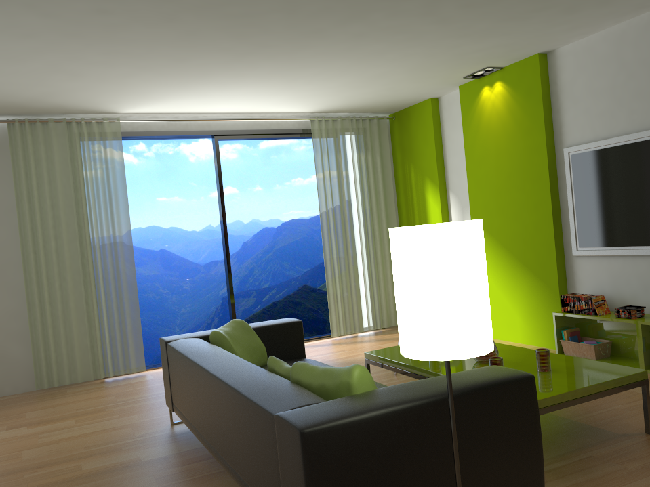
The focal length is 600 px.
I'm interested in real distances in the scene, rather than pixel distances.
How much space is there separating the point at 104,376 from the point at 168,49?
3.37 metres

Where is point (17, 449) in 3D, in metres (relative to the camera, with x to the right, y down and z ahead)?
(-2.06, 1.38, 4.00)

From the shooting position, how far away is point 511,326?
5912mm

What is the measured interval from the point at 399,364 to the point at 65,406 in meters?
2.95

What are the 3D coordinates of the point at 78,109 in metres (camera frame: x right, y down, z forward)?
(-2.33, -1.27, 5.68)

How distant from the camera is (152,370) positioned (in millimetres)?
6212

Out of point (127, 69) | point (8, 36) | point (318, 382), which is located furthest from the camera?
point (127, 69)

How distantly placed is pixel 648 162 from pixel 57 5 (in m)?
4.14

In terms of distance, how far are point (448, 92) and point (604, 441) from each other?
169 inches

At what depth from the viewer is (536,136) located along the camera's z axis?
5.40 metres

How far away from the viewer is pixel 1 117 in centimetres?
569

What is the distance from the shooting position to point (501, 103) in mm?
5754

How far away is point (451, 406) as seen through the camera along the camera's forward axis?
186cm

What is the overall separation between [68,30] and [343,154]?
12.7 feet

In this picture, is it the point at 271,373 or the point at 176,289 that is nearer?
the point at 271,373

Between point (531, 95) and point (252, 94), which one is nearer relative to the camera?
point (531, 95)

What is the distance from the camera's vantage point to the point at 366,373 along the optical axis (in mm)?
2344

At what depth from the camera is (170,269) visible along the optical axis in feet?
40.8

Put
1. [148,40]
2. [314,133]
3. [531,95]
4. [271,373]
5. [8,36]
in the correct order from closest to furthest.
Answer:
1. [271,373]
2. [8,36]
3. [148,40]
4. [531,95]
5. [314,133]

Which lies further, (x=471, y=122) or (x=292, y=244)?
(x=292, y=244)

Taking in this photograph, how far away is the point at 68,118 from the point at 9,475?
3629mm

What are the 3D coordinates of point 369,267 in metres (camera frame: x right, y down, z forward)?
(0.54, 0.29, 7.21)

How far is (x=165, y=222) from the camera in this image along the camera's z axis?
12.4 m
